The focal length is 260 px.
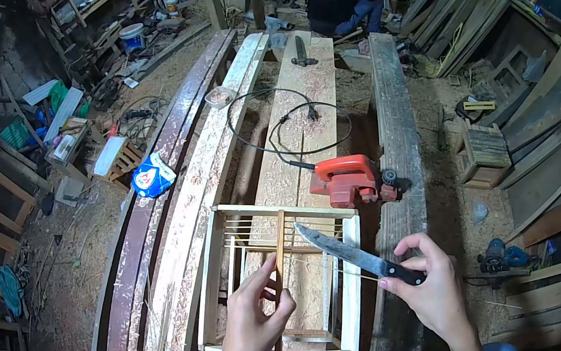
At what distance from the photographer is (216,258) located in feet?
1.142

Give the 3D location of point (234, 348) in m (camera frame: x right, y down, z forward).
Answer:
(-0.054, 0.195, 0.239)

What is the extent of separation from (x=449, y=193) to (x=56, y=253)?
9.224 ft

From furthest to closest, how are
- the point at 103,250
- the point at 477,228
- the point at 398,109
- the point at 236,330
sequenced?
1. the point at 103,250
2. the point at 477,228
3. the point at 398,109
4. the point at 236,330

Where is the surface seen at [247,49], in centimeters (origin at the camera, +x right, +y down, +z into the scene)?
(-17.1, -64.6, 118.5)

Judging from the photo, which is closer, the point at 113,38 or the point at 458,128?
the point at 458,128

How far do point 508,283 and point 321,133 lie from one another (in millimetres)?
1392

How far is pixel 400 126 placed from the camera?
854 mm

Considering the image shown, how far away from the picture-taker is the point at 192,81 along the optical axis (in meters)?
1.085

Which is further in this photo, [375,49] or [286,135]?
[375,49]

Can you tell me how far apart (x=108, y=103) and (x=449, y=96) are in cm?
295.3

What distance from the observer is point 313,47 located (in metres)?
1.161

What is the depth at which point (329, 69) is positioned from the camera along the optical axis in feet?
3.460

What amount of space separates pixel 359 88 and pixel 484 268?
1.426 meters

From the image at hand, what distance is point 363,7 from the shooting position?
1658 millimetres

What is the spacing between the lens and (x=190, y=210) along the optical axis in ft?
2.472

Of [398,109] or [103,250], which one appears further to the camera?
[103,250]

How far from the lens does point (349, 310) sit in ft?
1.021

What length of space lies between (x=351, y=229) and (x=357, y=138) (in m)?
1.080

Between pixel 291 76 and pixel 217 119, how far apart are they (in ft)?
1.198

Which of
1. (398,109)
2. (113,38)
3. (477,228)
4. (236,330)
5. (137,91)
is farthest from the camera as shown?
(113,38)

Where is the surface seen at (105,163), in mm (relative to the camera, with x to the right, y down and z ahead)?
(-1102, -105, 1331)

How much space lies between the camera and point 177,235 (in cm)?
71.8
